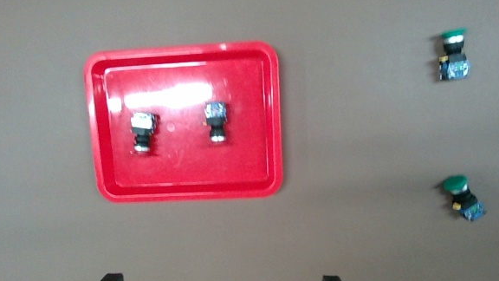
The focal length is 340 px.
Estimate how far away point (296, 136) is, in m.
0.602
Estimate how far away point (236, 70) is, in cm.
58.6
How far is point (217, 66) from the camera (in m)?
0.587
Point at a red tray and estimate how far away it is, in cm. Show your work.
Pixel: (169, 82)
Endpoints: (90, 126), (280, 118)
Size in the image = √((280 - 90)² + (126 - 118)²) = 190 px
True size ≈ 33.2 cm
Depth = focal length × true size / size in the image = 340 × 33.2 / 190 = 59.4 cm
